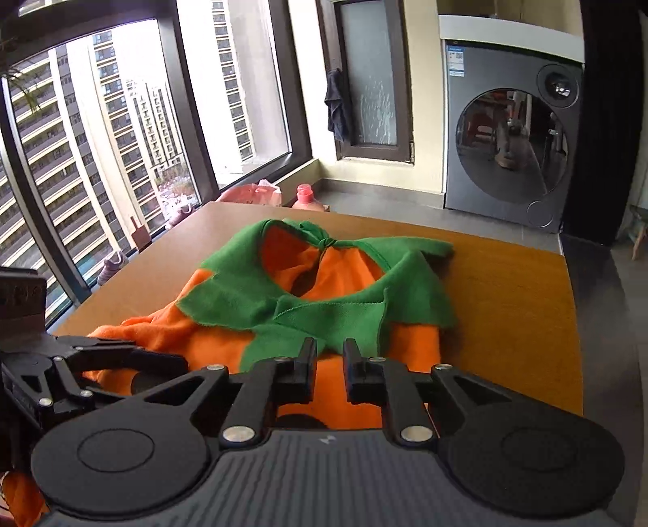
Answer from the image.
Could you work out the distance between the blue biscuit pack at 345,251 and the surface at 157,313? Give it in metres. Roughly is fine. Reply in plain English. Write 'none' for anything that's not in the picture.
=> none
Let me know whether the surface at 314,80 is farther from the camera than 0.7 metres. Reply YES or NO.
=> YES
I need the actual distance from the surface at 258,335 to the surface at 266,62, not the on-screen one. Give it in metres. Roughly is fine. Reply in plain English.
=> It comes to 1.72 metres.
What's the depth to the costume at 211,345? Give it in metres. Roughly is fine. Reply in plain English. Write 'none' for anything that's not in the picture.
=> I'd say 0.26 metres.
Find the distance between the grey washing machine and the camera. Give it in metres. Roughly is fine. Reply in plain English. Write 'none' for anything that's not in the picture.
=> About 1.03 metres.
